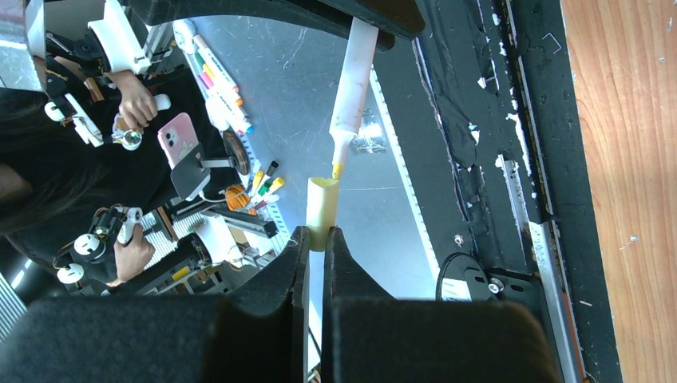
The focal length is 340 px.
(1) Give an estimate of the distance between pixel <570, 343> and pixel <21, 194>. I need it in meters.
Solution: 0.951
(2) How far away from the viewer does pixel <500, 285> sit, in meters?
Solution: 0.325
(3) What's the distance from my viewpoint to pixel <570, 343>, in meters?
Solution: 0.297
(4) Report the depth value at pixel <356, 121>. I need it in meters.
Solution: 0.146
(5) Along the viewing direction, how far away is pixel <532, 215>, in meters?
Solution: 0.266
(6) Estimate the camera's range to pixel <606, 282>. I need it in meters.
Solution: 0.246
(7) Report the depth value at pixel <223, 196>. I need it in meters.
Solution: 0.780
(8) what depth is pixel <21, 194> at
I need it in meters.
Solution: 0.701
